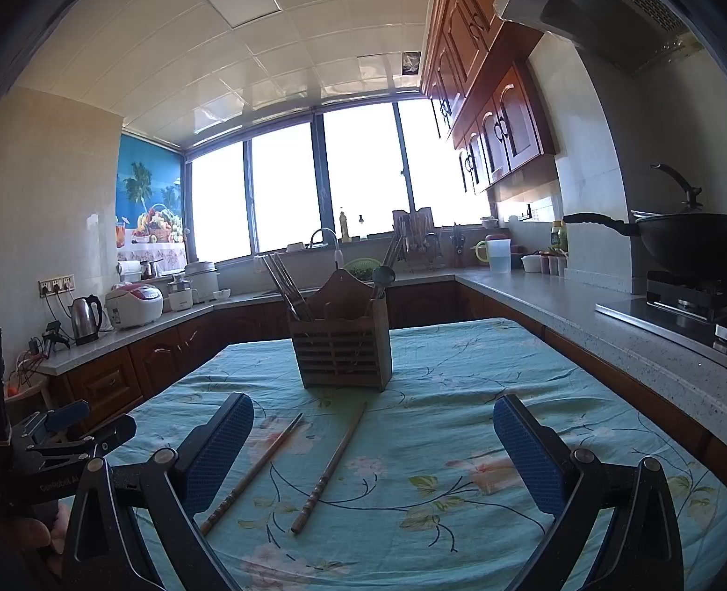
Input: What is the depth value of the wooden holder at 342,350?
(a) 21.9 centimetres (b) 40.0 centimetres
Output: b
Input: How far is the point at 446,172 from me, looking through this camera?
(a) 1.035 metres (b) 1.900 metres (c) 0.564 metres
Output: b
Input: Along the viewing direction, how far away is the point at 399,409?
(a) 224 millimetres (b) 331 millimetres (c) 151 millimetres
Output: b
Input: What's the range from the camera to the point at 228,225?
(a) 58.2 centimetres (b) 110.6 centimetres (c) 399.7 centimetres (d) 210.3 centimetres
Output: d
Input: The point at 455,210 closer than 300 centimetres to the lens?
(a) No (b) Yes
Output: b
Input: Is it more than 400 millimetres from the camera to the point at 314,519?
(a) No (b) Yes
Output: a
